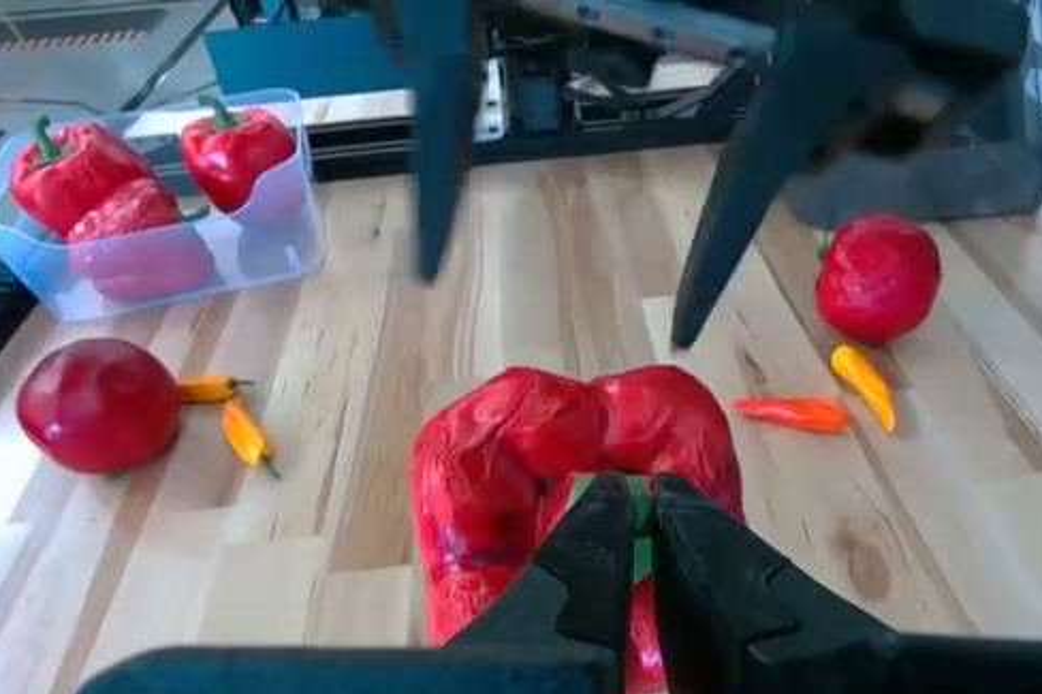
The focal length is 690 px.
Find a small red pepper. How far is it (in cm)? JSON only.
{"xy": [77, 163], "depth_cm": 44.6}
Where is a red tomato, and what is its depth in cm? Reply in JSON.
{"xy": [880, 267], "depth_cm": 36.2}
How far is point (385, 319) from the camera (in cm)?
43.8
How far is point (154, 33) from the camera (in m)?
3.57
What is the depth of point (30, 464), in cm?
36.5
